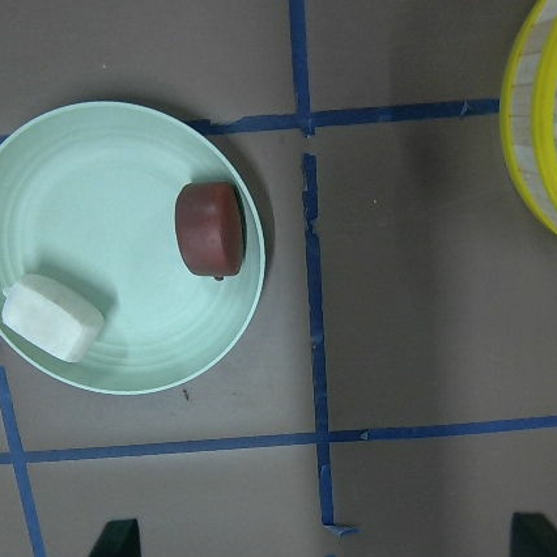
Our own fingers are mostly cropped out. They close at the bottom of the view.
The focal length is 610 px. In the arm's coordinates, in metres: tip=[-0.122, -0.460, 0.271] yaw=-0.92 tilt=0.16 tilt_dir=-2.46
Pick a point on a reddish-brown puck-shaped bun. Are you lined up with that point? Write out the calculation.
Reddish-brown puck-shaped bun: pixel (208, 216)
Spot straight below the gripper: (291, 289)
Offset right in the image: about -0.051 m
Offset up in the image: about 0.058 m
Image right, in the arm's axes = (cos(yaw), sin(yaw)) = (cos(-0.92), sin(-0.92)) = (0.606, -0.796)
Image up, in the arm's axes = (-sin(yaw), cos(yaw)) = (0.796, 0.606)
Move = offset right * image right + offset up * image up = -0.051 * (0.606, -0.796) + 0.058 * (0.796, 0.606) = (0.015, 0.076) m
Target = tip + move = (-0.122, -0.460) + (0.015, 0.076) = (-0.107, -0.384) m
Length of the move = sqrt(0.015^2 + 0.076^2) = 0.077 m
Lined up (within 0.02 m)? 0.077 >= 0.02, so no
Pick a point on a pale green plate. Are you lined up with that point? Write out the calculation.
Pale green plate: pixel (71, 205)
Spot straight below the gripper: (291, 289)
Offset right in the image: about -0.149 m
Offset up in the image: about 0.063 m
Image right, in the arm's axes = (cos(yaw), sin(yaw)) = (cos(-0.92), sin(-0.92)) = (0.606, -0.796)
Image up, in the arm's axes = (-sin(yaw), cos(yaw)) = (0.796, 0.606)
Move = offset right * image right + offset up * image up = -0.149 * (0.606, -0.796) + 0.063 * (0.796, 0.606) = (-0.040, 0.157) m
Target = tip + move = (-0.122, -0.460) + (-0.040, 0.157) = (-0.162, -0.303) m
Length of the move = sqrt((-0.040)^2 + 0.157^2) = 0.162 m
Lined up (within 0.02 m)? 0.162 >= 0.02, so no
